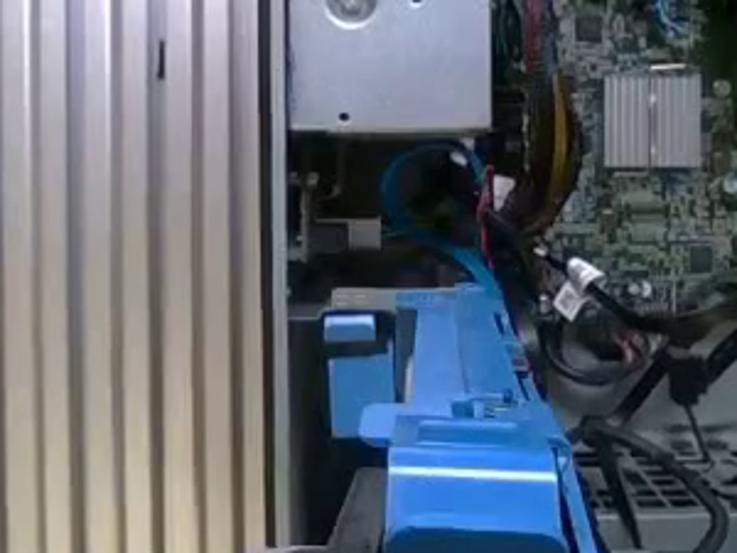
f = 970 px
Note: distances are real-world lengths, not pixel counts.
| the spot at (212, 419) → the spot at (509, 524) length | 0.381 m |
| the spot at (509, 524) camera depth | 0.108 m |
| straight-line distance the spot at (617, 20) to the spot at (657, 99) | 0.040 m |
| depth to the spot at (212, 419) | 0.476 m |
